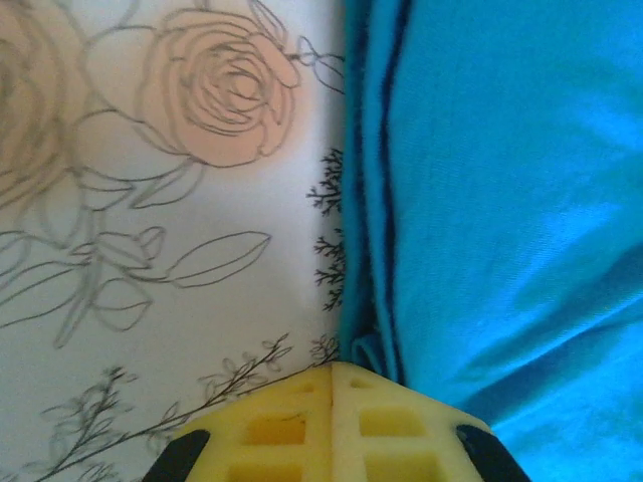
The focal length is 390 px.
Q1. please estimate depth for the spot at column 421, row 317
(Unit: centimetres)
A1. 9.3 centimetres

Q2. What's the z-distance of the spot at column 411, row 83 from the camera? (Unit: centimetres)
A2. 7.8 centimetres

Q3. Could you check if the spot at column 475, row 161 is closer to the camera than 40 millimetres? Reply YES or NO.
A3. NO

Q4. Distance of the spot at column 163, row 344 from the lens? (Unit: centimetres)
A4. 7.4 centimetres

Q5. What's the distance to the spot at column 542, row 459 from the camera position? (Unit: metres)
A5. 0.142 metres

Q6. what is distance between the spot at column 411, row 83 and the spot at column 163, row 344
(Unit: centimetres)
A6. 7.1 centimetres

